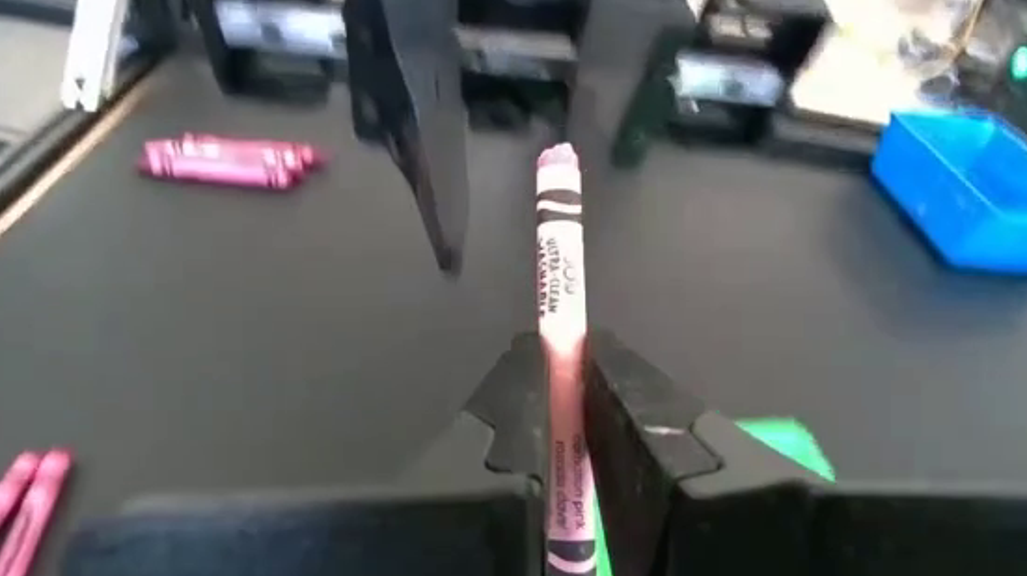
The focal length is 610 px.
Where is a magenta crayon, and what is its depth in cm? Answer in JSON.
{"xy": [164, 163], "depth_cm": 35.8}
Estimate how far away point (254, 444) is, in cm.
24.8
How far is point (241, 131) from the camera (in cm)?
41.0
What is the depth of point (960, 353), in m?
0.378
